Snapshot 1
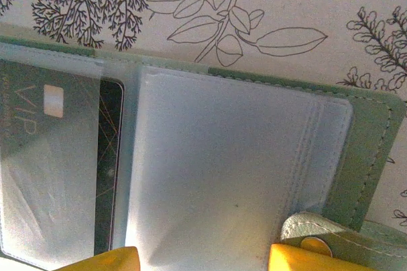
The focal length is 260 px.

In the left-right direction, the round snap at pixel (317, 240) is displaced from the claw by 1.4 inches to the right.
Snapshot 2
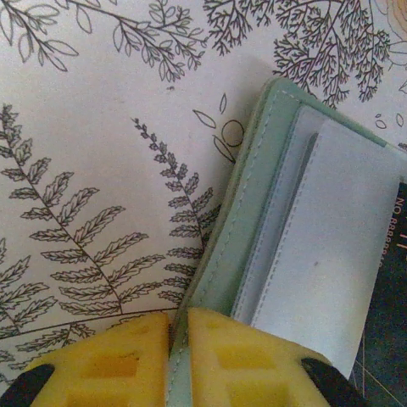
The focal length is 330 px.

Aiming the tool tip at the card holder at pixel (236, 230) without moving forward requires 0.6 inches to the right and 1.0 inches up.
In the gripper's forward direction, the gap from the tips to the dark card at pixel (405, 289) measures 0.7 inches.
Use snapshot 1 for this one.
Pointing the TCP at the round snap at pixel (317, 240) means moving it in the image up.
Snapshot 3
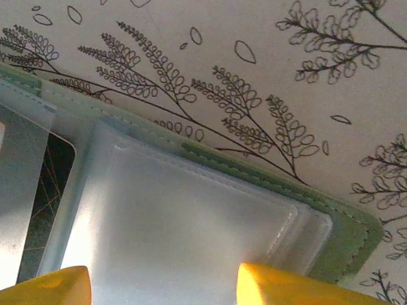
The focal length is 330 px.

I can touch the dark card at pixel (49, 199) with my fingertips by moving 1.4 inches to the left, 0.6 inches up and 0.7 inches forward.
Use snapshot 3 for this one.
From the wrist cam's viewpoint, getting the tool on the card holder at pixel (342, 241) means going up.
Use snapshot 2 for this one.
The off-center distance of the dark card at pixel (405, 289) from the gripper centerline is 3.0 inches to the right.
